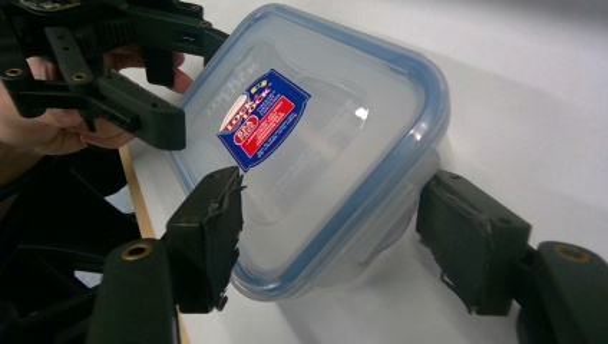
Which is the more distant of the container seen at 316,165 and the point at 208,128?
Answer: The point at 208,128.
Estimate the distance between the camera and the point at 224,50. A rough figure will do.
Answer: Approximately 157 millimeters.
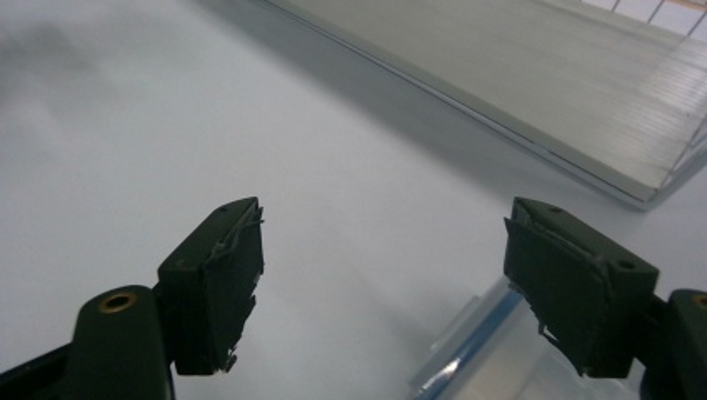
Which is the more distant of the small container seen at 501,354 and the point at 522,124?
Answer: The point at 522,124.
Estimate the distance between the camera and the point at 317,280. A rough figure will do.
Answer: Approximately 169 millimeters.
